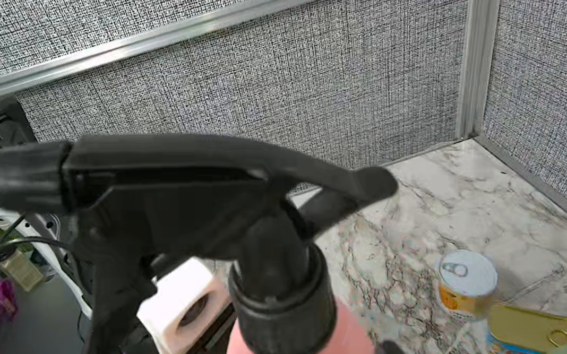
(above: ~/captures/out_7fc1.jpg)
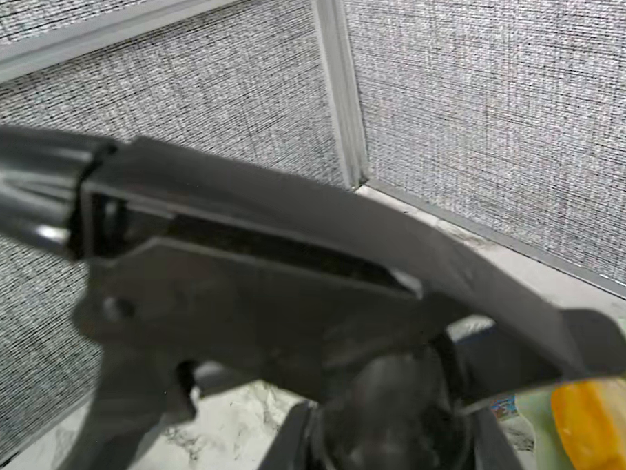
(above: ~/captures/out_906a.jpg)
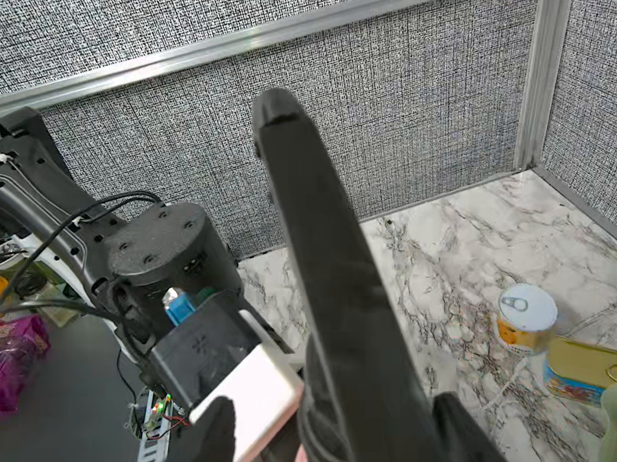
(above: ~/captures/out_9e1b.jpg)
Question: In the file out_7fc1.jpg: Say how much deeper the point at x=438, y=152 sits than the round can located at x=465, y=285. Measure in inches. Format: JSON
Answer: {"answer_in": 12.5}

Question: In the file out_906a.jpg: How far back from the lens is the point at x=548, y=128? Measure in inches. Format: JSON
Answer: {"answer_in": 22.6}

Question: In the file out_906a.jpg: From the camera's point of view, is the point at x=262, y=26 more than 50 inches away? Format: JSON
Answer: {"answer": false}

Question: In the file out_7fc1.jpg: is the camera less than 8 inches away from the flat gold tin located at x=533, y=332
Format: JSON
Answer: {"answer": false}

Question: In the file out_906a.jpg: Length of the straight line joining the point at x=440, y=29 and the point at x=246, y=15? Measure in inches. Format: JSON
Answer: {"answer_in": 11.5}

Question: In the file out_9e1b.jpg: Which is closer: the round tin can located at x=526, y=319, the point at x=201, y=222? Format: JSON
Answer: {"answer": "point at x=201, y=222"}

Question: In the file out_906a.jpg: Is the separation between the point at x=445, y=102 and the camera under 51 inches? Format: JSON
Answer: {"answer": true}

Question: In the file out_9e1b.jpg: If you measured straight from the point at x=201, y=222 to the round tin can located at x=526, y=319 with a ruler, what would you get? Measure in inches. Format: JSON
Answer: {"answer_in": 18.5}

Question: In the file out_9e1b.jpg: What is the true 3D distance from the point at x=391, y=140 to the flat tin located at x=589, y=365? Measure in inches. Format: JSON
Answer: {"answer_in": 19.7}

